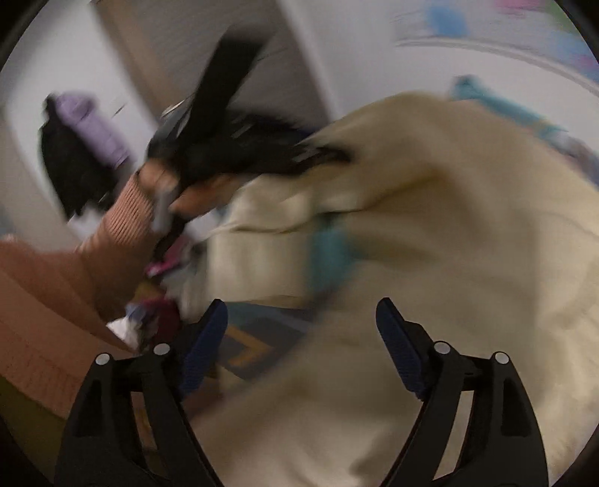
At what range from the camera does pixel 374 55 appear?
497 mm

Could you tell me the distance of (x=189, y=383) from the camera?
65 millimetres

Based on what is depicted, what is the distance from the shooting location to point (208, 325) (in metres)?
0.088

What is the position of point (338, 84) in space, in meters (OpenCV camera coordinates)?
(0.177, -0.709, 0.851)

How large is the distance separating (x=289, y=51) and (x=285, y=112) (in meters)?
0.351

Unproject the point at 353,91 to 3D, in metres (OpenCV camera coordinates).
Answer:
(0.221, -0.613, 0.778)

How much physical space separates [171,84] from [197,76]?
0.500ft

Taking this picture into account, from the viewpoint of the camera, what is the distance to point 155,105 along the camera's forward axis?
2.942 ft

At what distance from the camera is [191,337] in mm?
79

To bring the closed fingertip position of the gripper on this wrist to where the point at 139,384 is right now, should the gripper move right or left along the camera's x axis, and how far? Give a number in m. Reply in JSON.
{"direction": "left", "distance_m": 0.057}

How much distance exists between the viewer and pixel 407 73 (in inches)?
17.09

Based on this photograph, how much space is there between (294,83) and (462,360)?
1.250 meters

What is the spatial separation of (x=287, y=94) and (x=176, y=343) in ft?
4.080

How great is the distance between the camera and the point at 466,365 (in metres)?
0.060

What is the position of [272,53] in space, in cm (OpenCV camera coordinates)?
(-13.2, -92.4, 84.7)

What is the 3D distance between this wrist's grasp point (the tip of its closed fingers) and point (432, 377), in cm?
8.3

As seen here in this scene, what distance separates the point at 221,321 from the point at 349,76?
96.2cm

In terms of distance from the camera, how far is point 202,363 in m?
0.078

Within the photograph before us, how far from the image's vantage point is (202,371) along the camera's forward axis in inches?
3.02
